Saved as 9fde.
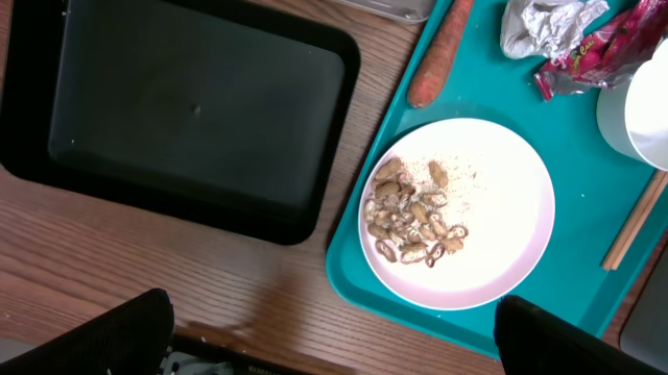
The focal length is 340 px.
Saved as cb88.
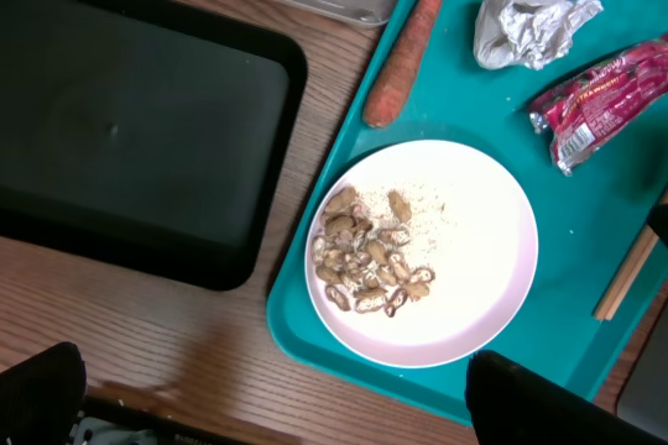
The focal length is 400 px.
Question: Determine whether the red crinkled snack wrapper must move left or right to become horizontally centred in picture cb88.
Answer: left

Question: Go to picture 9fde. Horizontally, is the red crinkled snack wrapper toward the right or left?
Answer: right

